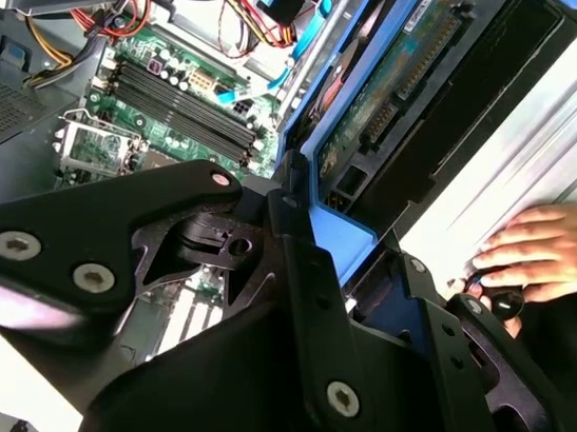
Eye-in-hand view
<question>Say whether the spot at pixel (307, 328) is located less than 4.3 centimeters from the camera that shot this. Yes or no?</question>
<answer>no</answer>
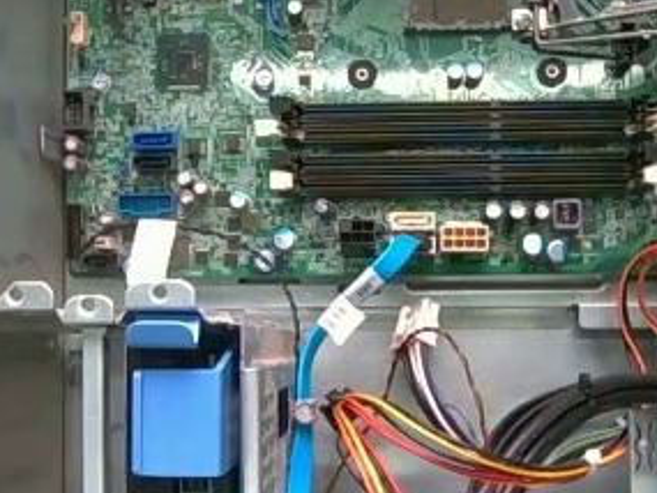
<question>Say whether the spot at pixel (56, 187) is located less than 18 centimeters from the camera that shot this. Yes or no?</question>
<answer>no</answer>
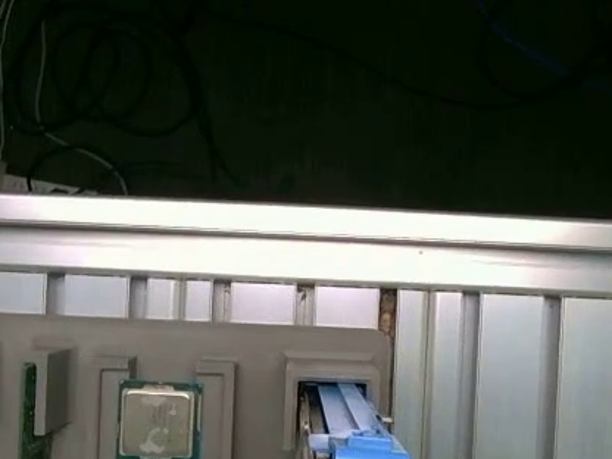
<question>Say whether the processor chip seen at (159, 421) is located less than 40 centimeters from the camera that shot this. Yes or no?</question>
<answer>yes</answer>
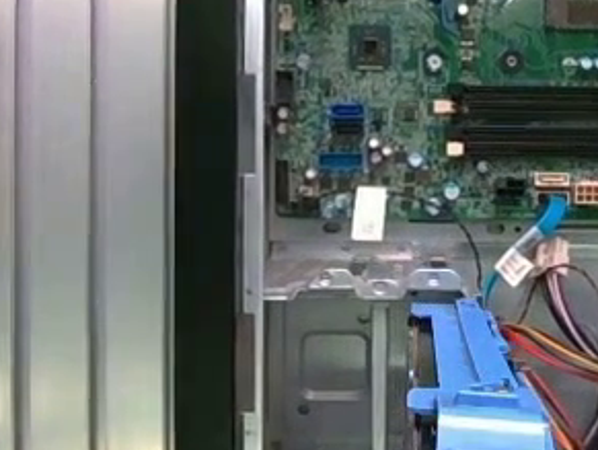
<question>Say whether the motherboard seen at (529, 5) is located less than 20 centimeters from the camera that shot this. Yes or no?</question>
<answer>no</answer>
